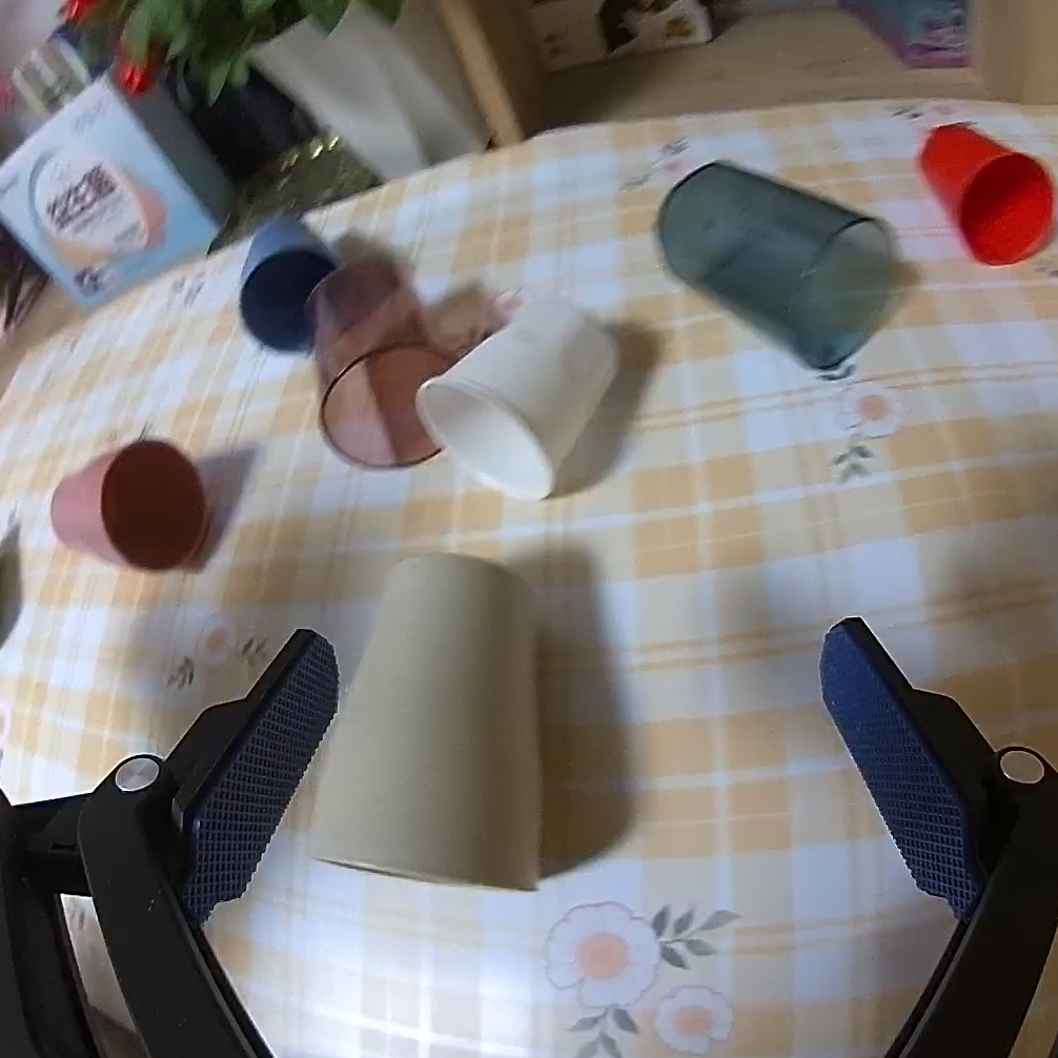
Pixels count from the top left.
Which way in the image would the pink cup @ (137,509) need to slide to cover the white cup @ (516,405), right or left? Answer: right
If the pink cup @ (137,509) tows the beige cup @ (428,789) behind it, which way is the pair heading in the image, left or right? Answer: left
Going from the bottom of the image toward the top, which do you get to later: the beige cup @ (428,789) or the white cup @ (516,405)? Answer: the white cup
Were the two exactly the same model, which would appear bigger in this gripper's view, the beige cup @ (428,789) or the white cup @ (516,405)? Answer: the beige cup
